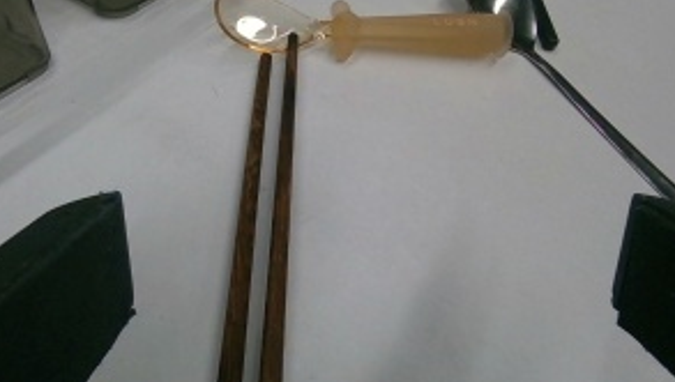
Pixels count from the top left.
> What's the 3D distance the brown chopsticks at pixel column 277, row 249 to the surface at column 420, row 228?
About 4.9 cm, straight-line.
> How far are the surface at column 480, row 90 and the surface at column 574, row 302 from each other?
Approximately 9.8 cm.
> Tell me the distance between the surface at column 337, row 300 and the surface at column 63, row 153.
The distance is about 10.4 cm.
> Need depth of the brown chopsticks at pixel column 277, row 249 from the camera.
15.3 cm, roughly.
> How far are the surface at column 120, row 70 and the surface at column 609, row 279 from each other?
They're about 19.3 cm apart.
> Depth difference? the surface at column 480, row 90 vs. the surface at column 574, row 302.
Around 5.7 cm deeper.
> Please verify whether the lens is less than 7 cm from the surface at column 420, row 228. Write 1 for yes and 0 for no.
0
